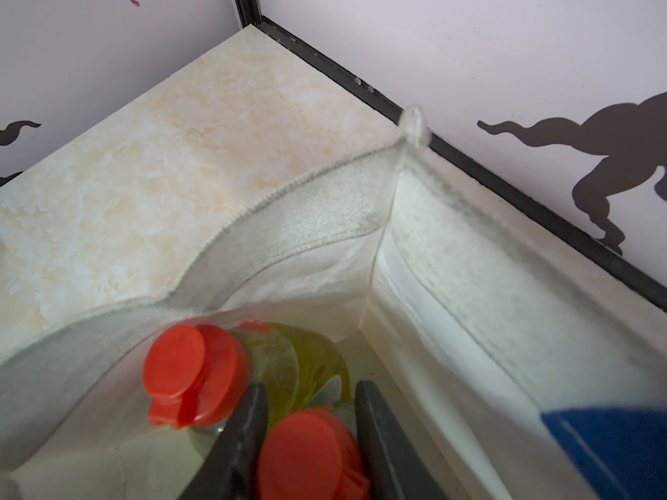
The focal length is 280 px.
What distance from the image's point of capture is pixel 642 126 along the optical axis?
257mm

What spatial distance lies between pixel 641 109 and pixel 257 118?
40.0 centimetres

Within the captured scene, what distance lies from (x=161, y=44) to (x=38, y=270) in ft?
1.249

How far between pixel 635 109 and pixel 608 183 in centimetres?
6.9

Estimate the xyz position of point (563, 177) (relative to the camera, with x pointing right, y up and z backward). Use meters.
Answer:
(0.248, 0.074, -0.323)

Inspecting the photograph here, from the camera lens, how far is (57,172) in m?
0.371

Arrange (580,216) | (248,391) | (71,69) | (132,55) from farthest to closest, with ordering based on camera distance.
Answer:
(132,55)
(71,69)
(580,216)
(248,391)

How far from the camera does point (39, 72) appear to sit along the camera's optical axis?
1.193 ft

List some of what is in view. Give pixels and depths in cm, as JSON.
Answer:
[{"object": "red-capped bottle", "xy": [308, 454], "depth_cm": 6.9}]

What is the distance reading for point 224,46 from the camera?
0.459 m

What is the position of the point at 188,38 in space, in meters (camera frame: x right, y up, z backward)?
(-0.259, 0.351, -0.467)

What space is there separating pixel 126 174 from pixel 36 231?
0.130m

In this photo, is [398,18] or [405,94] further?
[405,94]

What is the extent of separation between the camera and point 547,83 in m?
0.282

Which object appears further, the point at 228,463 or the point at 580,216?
the point at 580,216

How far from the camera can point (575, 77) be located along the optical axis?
0.866 ft

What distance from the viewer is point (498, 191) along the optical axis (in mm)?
350

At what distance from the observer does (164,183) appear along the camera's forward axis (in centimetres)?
35.9
